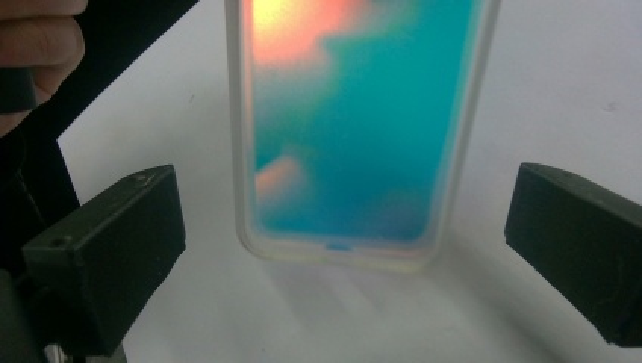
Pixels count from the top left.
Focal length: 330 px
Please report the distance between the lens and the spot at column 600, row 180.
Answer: About 126 mm from the camera.
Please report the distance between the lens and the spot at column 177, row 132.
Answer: About 270 mm from the camera.
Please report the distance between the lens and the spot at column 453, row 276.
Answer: About 132 mm from the camera.
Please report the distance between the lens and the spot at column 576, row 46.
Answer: About 157 mm from the camera.
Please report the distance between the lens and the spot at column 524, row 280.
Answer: About 121 mm from the camera.
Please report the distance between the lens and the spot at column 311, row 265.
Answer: About 161 mm from the camera.
